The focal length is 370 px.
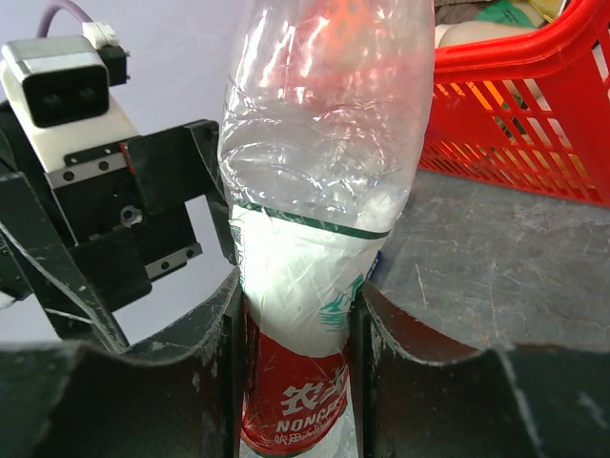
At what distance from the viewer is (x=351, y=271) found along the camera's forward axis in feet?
0.352

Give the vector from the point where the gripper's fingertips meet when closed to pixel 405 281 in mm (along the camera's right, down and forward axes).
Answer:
(135, 48, 336)

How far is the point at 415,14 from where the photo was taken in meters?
0.098

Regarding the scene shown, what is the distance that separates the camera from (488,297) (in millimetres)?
394

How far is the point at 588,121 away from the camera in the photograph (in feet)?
0.807

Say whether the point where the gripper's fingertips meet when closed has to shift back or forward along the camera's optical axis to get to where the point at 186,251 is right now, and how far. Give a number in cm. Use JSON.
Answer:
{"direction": "forward", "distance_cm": 12.7}

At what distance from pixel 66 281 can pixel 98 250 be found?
44 millimetres

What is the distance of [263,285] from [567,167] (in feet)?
1.029

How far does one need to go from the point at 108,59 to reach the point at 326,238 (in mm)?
185

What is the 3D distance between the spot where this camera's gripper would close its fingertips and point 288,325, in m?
0.040

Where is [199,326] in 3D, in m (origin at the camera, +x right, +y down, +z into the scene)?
(-0.024, 0.023, 0.088)

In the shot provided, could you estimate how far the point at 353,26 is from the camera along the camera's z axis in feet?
0.319

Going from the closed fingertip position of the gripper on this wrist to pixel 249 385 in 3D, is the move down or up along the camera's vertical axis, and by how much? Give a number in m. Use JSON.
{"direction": "down", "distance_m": 0.032}

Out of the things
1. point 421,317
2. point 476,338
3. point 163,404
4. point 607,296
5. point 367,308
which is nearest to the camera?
point 163,404

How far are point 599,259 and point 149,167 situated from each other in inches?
15.21

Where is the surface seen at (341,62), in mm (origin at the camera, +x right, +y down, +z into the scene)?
(10, -45, 99)

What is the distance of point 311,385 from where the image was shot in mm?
118

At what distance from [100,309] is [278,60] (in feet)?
0.499

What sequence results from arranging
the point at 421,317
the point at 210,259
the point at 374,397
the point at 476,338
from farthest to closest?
the point at 210,259, the point at 421,317, the point at 476,338, the point at 374,397

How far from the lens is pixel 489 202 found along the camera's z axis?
1.477 feet

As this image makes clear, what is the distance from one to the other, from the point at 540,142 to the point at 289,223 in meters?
0.282

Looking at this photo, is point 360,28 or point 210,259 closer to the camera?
point 360,28

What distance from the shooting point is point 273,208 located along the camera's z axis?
10.3 cm

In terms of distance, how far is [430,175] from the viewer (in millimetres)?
545

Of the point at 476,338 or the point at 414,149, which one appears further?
the point at 476,338

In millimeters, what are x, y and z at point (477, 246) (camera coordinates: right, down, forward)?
(203, 19, 433)
